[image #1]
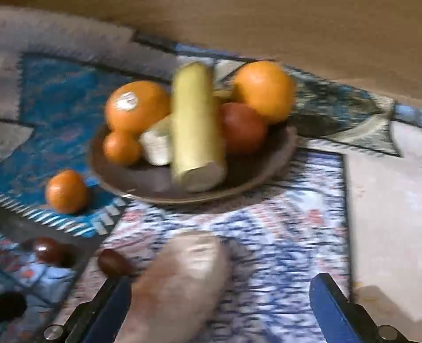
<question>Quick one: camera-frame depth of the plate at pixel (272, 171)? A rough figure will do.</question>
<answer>It's about 20 cm away.</answer>
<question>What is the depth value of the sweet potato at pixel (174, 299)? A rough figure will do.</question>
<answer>Roughly 12 cm.</answer>
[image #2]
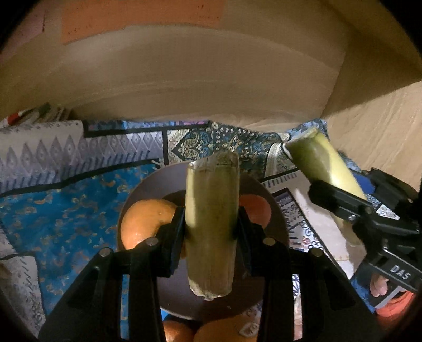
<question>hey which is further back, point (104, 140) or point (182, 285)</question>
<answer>Point (104, 140), by depth.</answer>
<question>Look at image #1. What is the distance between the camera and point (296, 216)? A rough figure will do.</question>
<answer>It's about 19 cm away.</answer>
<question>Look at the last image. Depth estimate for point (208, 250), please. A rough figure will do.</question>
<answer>Its depth is about 9 cm.</answer>
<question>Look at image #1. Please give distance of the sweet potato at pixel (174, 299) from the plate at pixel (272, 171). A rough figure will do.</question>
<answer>About 12 cm, straight-line.</answer>
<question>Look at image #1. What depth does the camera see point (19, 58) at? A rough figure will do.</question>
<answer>Looks like 26 cm.</answer>
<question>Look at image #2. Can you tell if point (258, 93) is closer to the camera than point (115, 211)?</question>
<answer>no</answer>
